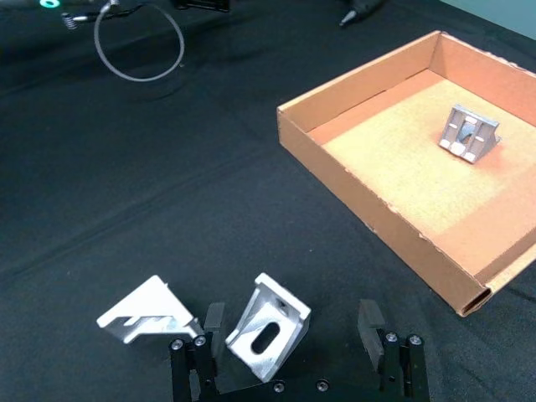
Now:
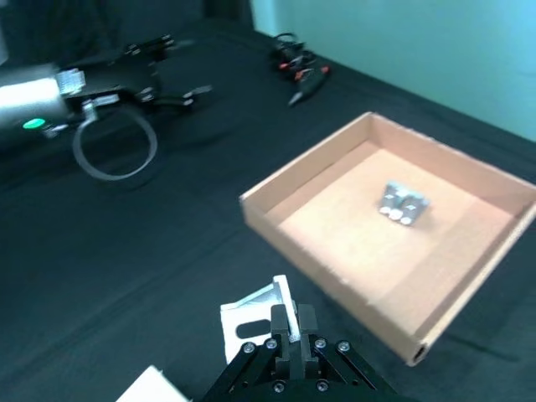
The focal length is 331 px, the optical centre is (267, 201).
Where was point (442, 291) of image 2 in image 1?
[507, 238]
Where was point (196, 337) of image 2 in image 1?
[212, 255]
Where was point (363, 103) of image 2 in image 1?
[425, 29]
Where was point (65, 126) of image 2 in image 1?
[87, 17]
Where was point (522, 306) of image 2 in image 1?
out of view
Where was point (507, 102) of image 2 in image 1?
out of view
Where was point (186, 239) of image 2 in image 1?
[210, 154]
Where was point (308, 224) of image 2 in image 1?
[351, 150]
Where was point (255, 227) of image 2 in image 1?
[290, 147]
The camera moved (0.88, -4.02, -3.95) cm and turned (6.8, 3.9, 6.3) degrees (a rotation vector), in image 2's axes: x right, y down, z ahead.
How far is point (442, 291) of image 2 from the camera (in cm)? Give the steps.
In image 1: (507, 238)
Lens distortion: small
Corrected for the turn = (507, 238) rotated by (-6.8, -3.9, -6.3) degrees = (482, 251)
Disparity in x = 482 − 442 = 40 px
Pixels from centre = 482 − 267 = 215 px
Depth = (focal length × move right − pixels from centre × move ahead) ÷ disparity = (331 × 0.88 − 215 × (-3.95)) ÷ 40 = (291.28 − (-849.25)) ÷ 40 = 1140.53 ÷ 40 = 28.5 cm
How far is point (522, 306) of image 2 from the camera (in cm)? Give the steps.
In image 1: out of view, so can't triangulate
Estimated depth ≈ 26.7 cm
